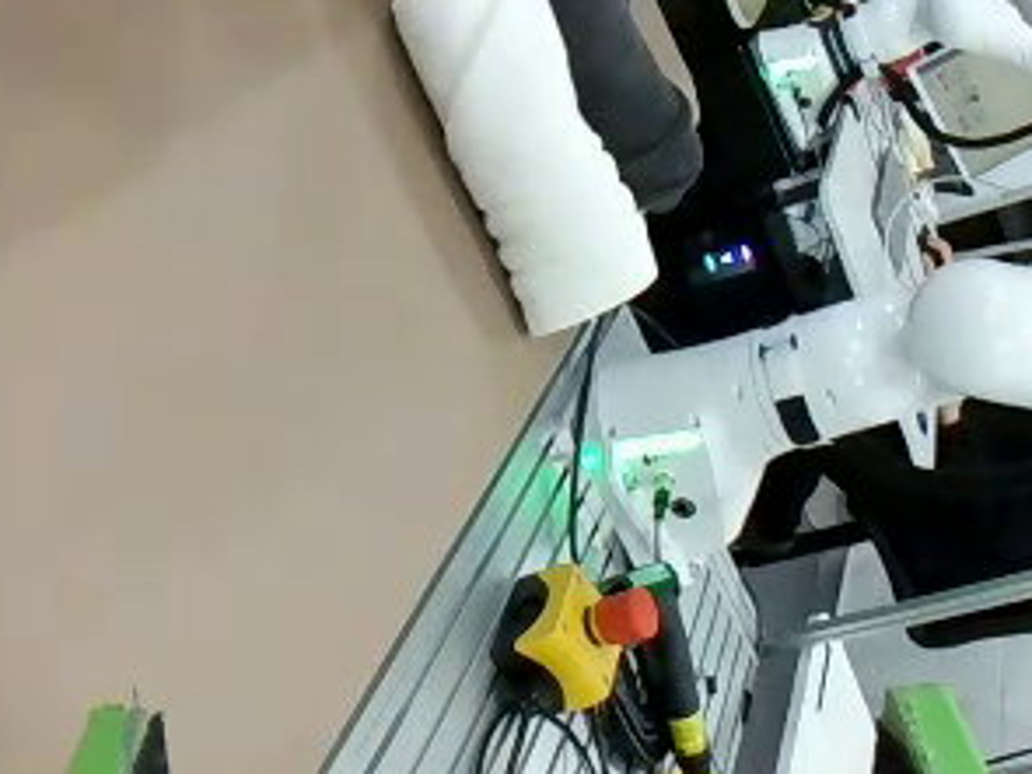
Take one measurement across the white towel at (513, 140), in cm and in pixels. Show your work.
Physical size ≈ 7.1 cm
Edges: (455, 165), (577, 113)
Apparent size = √((577 − 455)² + (165 − 113)²) = 133 px
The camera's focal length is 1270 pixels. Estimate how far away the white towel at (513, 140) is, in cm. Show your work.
Depth = focal length × physical size ÷ apparent size = 1270 × 7.1 ÷ 133 = 67.8 cm
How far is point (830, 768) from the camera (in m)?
1.286
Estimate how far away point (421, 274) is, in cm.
63.2
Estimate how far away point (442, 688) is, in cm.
80.1
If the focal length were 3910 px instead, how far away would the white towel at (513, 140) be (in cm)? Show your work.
Depth = focal length × physical size ÷ apparent size = 3910 × 7.1 ÷ 133 = 208.7 cm
